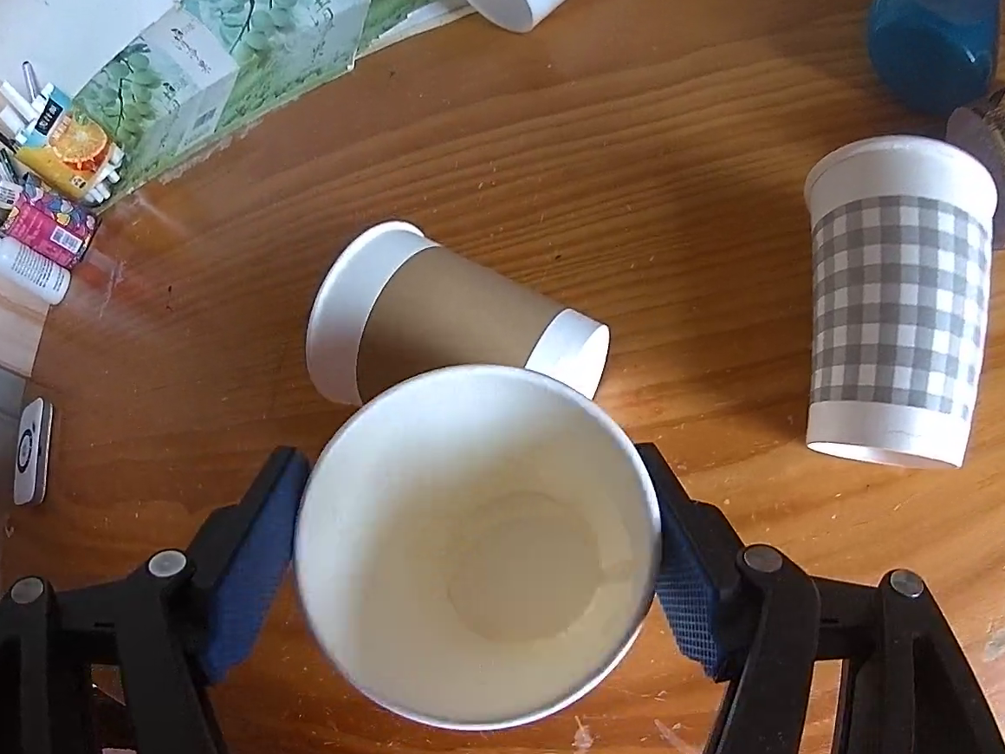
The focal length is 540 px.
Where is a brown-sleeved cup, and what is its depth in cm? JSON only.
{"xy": [451, 321], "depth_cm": 15.5}
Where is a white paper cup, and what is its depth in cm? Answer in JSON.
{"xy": [479, 546], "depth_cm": 10.6}
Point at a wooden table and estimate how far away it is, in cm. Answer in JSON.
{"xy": [677, 152], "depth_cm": 21.5}
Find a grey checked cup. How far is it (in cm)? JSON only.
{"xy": [898, 308], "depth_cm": 10.3}
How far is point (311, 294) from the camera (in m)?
0.27
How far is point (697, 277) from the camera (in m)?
0.19
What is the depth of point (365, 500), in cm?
10.3
